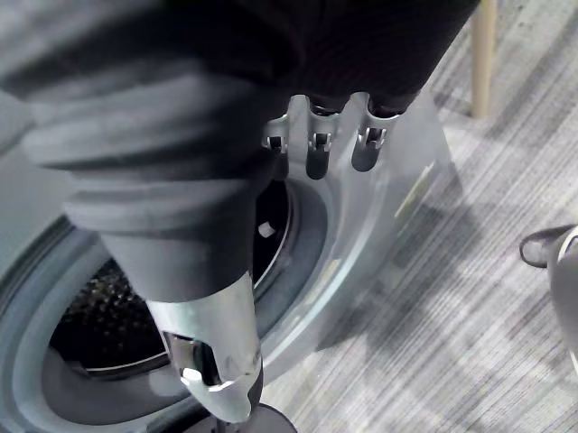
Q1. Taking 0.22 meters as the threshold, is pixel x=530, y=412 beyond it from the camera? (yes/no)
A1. Yes

